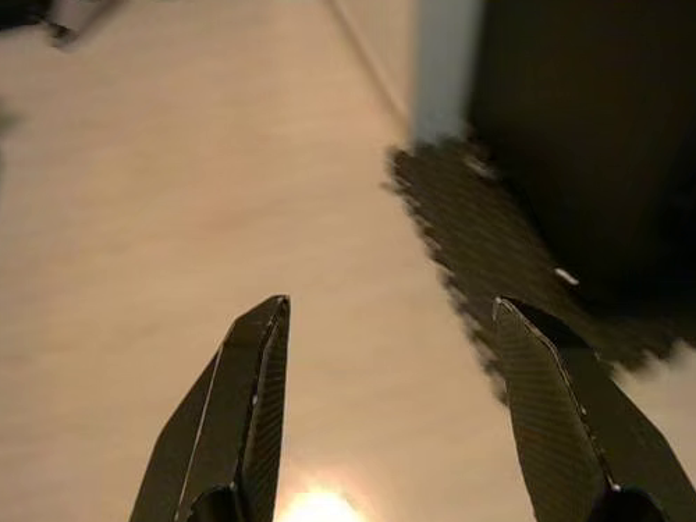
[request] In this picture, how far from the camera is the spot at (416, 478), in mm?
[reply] Roughly 821 millimetres.
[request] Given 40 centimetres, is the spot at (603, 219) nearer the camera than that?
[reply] no
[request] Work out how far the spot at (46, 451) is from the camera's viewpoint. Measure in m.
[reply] Looks like 0.870 metres.
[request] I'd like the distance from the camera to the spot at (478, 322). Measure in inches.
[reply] Somewhere near 36.3 inches.
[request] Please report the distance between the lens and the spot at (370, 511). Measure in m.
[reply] Maybe 0.802 metres.
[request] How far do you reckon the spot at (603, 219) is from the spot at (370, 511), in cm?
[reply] I get 51.9 centimetres.
